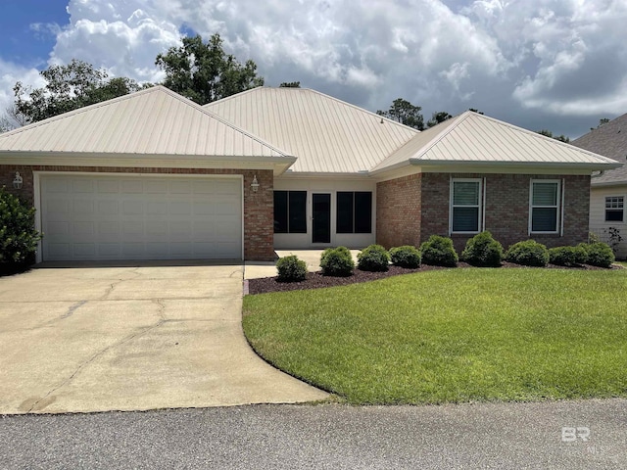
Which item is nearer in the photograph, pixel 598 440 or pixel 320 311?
pixel 598 440

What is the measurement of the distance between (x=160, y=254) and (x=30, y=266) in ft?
11.2

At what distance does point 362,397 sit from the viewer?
440cm

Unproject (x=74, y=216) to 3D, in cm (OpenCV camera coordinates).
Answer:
(-702, -53, 1346)

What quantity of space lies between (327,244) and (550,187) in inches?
326

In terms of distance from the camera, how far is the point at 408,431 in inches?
150

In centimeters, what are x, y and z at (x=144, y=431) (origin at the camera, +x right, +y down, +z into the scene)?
(-141, 164, 383)

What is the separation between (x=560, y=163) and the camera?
14.3m

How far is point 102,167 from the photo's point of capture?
13102mm

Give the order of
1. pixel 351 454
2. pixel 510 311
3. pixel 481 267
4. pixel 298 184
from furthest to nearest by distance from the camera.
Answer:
pixel 298 184 → pixel 481 267 → pixel 510 311 → pixel 351 454

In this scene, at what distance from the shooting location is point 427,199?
46.5ft

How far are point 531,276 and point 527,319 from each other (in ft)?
13.7

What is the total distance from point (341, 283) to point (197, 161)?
579 cm

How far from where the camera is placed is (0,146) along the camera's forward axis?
496 inches

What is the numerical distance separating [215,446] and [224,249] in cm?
1083

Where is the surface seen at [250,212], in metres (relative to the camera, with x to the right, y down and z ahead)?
(-1.90, -0.66, 13.78)

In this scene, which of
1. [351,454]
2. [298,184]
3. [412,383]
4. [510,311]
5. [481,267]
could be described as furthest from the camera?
[298,184]

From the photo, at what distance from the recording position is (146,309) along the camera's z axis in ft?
26.4

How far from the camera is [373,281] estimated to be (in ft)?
34.4

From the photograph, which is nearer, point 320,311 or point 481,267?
point 320,311

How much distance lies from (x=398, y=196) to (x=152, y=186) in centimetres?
822

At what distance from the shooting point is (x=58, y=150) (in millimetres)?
12547

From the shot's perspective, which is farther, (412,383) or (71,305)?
(71,305)
